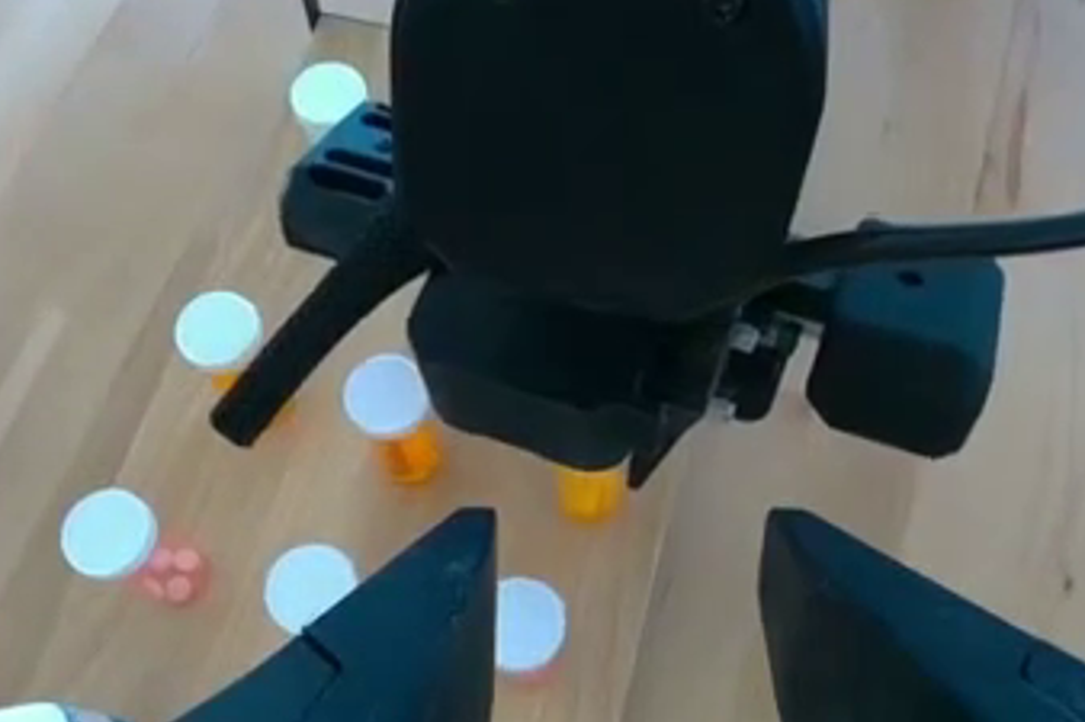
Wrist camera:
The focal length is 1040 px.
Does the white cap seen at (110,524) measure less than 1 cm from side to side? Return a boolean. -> False
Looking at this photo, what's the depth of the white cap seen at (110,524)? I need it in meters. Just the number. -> 0.311
